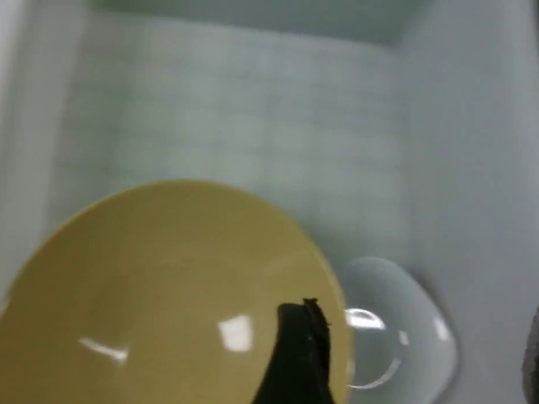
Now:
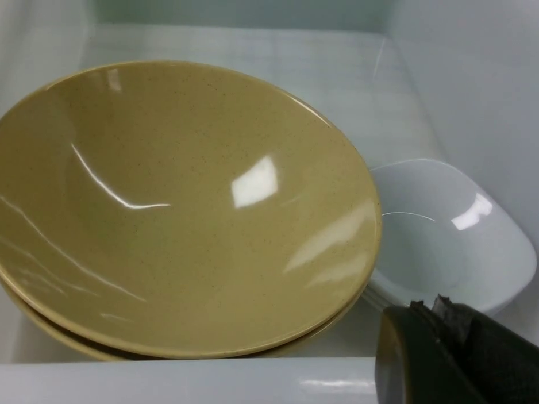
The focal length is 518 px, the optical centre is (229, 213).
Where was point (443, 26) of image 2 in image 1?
[452, 91]
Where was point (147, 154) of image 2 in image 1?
[149, 258]
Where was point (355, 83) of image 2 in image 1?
[355, 119]
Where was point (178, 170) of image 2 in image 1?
[177, 269]
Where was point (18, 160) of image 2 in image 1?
[34, 317]
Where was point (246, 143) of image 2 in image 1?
[243, 252]
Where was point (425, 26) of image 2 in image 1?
[435, 74]
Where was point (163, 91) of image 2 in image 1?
[169, 207]
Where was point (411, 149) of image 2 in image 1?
[394, 211]
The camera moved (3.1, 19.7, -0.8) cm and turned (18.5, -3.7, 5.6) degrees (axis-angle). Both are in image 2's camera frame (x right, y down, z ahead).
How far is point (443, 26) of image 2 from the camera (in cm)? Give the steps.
In image 1: (452, 91)
Lens distortion: small
Corrected for the turn = (452, 91) rotated by (-18.5, 3.7, -5.6) degrees = (481, 237)
Parallax in y = 237 − 26 = 211 px
Pixels from centre = 237 − 213 = 24 px
Depth = (focal length × move down − pixels from centre × move ahead) / parallax = (518 × 19.7 − 24 × (-0.8)) / 211 = (10204.6 − (-19.2)) / 211 = 10223.8 / 211 = 48.5 cm
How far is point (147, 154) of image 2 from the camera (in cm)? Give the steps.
In image 1: (149, 258)
Lens distortion: small
Corrected for the turn = (149, 258) rotated by (-18.5, 3.7, -5.6) degrees = (192, 443)
Parallax in y = 443 − 154 = 289 px
Pixels from centre = 443 − 213 = 230 px
Depth = (focal length × move down − pixels from centre × move ahead) / parallax = (518 × 19.7 − 230 × (-0.8)) / 289 = (10204.6 − (-184)) / 289 = 10388.6 / 289 = 35.9 cm
